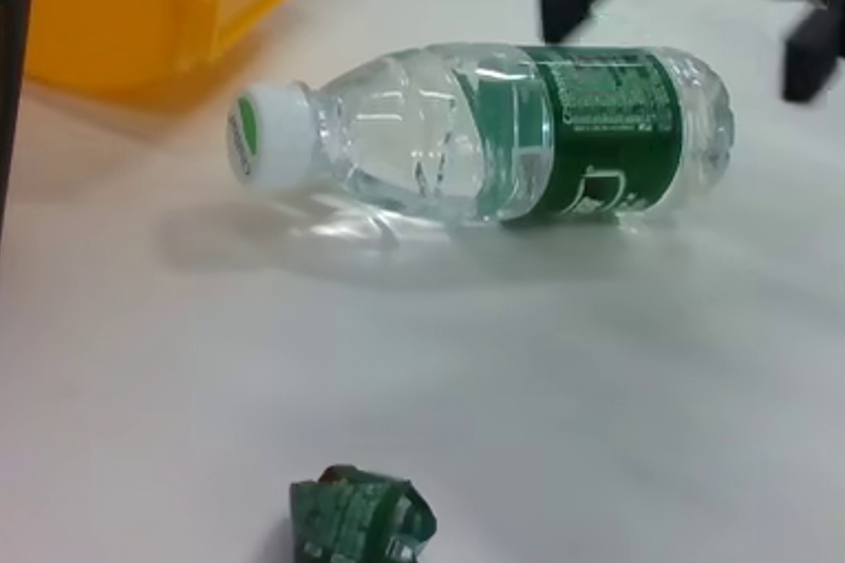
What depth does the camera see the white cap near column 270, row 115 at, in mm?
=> 400 mm
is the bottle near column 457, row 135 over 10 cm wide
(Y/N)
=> N
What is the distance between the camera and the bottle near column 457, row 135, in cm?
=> 42.1 cm
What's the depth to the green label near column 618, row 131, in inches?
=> 17.5 in
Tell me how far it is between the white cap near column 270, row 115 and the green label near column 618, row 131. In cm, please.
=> 11.7 cm
